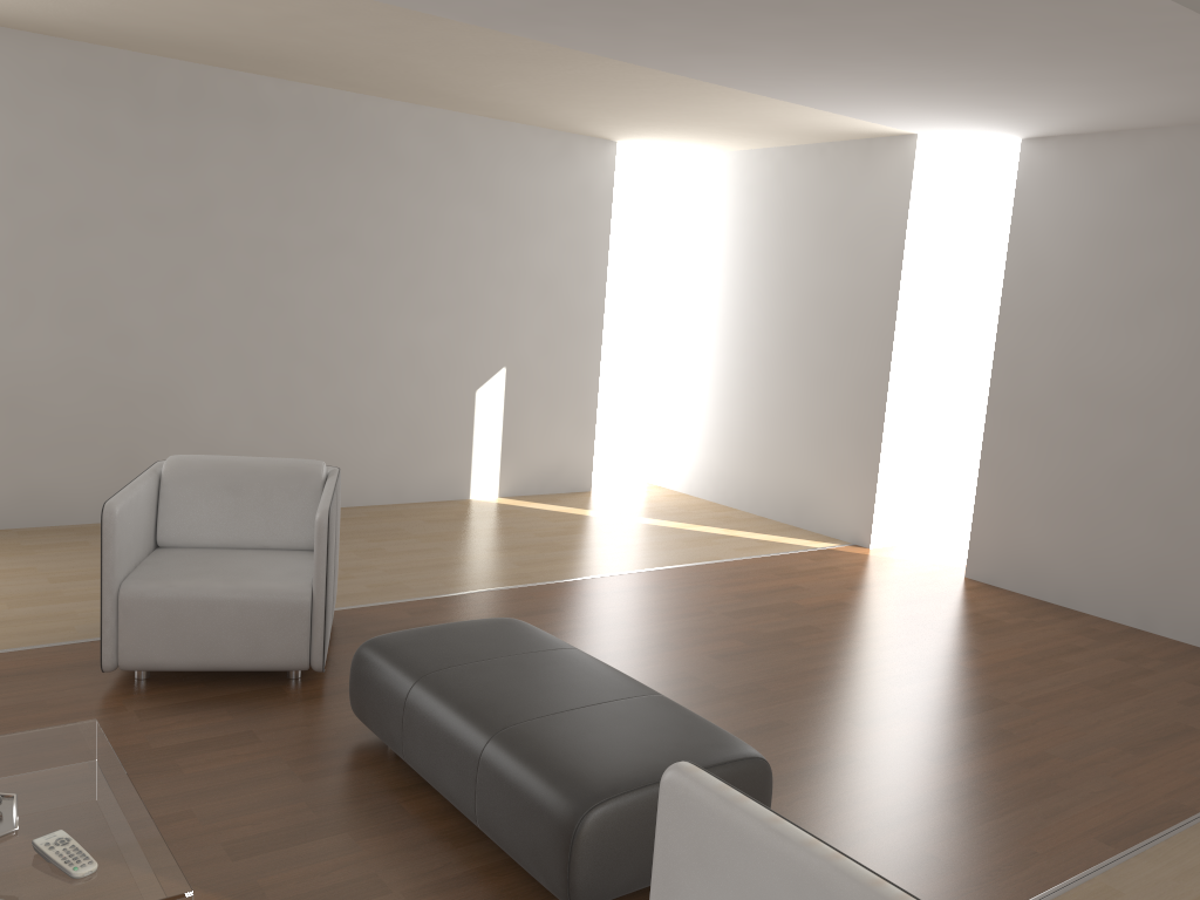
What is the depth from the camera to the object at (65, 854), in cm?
205.6
